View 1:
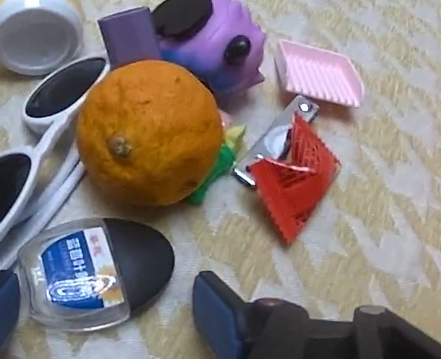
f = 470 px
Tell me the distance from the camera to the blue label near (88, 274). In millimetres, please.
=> 148 millimetres.
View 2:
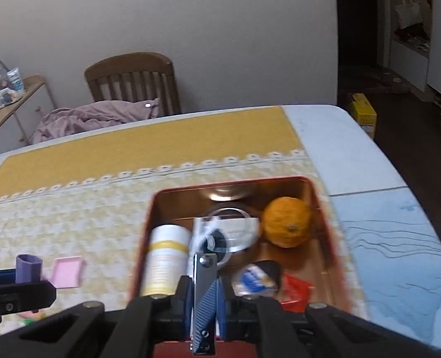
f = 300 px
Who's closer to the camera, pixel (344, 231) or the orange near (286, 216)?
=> The orange near (286, 216).
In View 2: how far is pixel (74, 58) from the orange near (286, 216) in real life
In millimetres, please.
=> 1223 millimetres.
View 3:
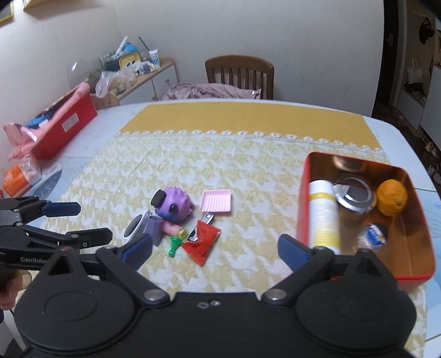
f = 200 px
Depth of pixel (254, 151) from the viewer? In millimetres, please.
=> 384 millimetres.
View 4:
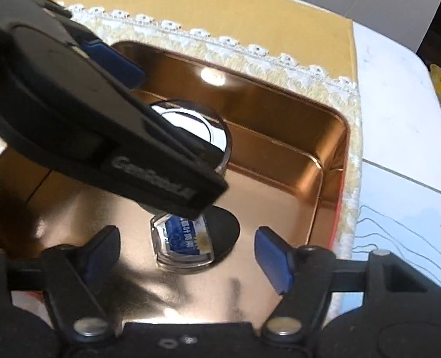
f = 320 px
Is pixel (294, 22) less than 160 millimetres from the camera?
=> No.
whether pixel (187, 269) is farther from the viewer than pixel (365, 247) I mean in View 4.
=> No.
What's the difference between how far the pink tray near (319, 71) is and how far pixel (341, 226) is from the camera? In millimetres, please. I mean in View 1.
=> 48 millimetres.
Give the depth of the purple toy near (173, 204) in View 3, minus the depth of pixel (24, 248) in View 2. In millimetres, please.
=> -135 millimetres.
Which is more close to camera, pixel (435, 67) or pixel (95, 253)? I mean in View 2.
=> Pixel (95, 253).
